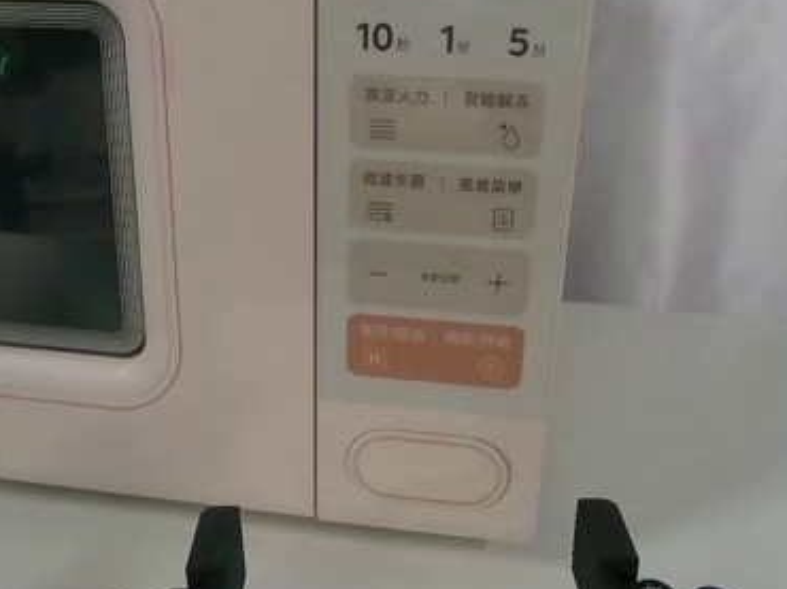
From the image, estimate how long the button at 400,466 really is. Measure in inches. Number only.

2.3

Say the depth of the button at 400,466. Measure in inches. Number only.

11.7

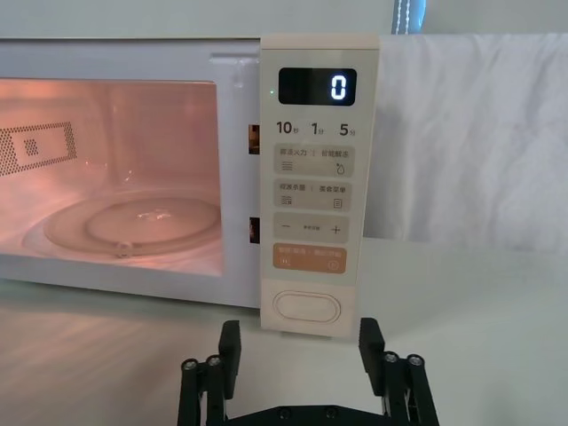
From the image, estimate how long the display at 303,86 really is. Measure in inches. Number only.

2.0

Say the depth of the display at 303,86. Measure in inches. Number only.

9.4

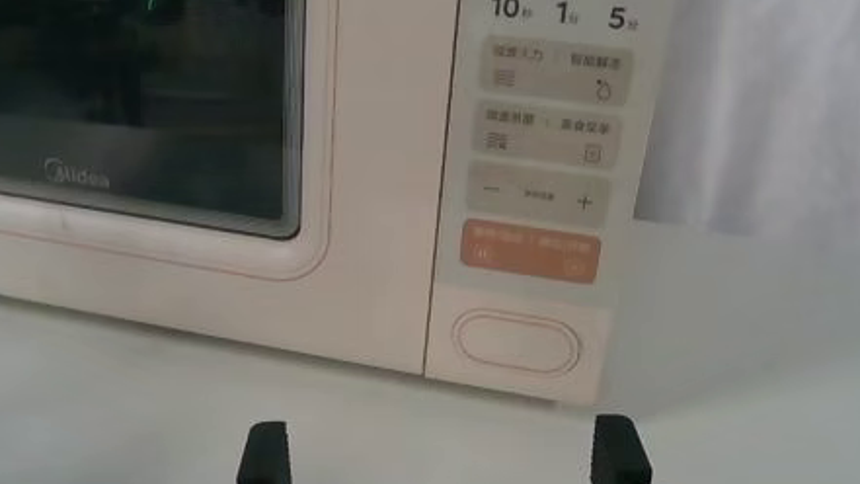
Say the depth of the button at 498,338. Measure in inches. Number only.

13.7

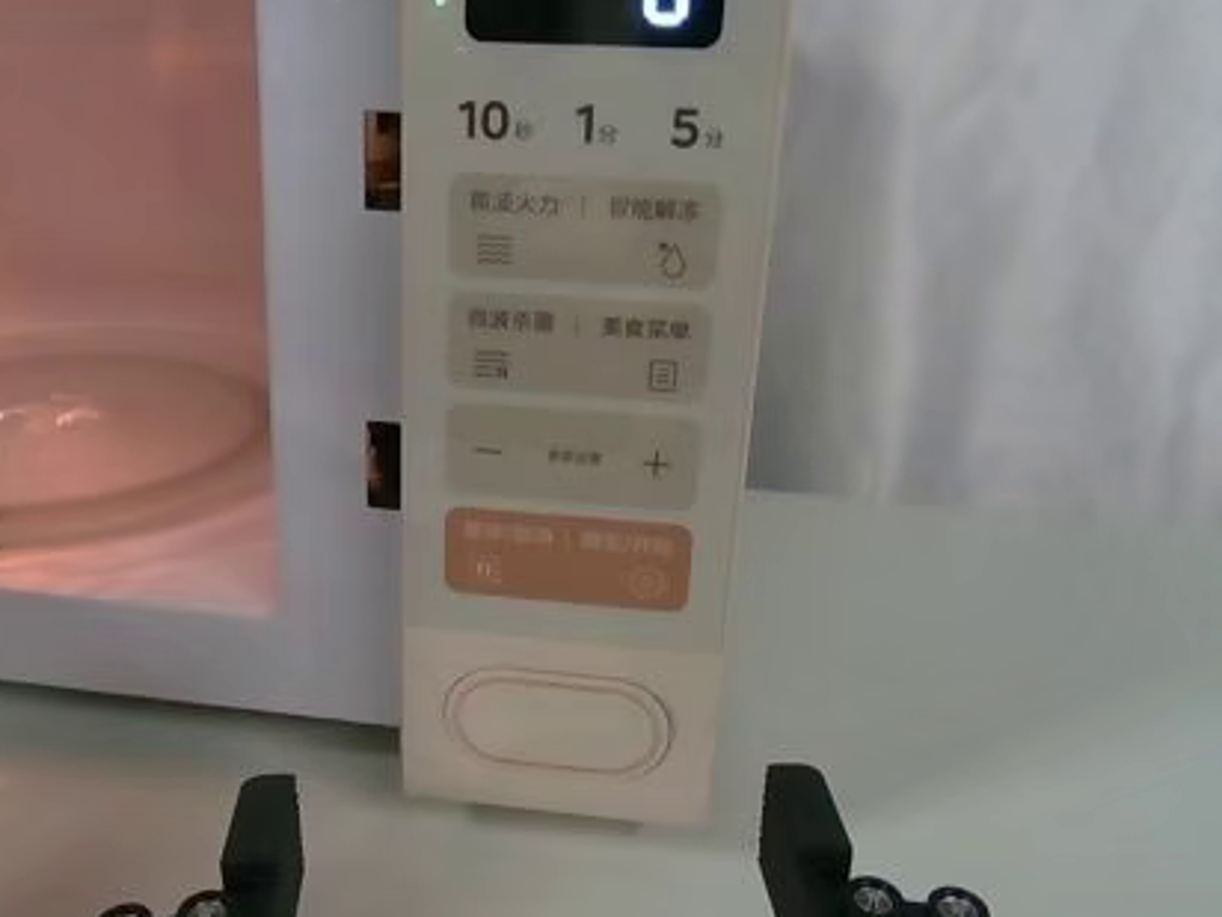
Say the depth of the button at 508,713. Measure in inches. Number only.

11.6

